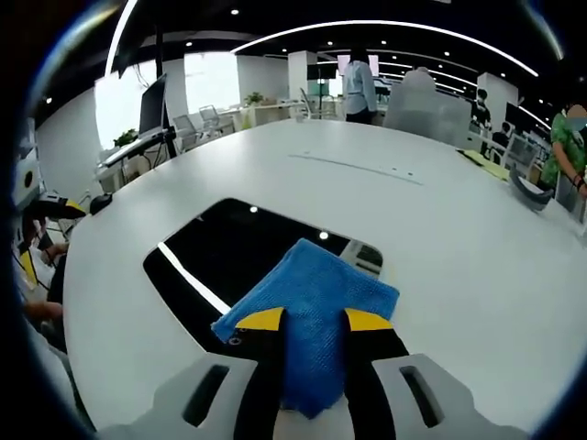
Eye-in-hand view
- camera depth of the potted plant at (254, 97): 152.8 inches
- camera depth of the cloth at (312, 321): 4.2 inches
- camera depth of the surface at (422, 346): 4.1 inches
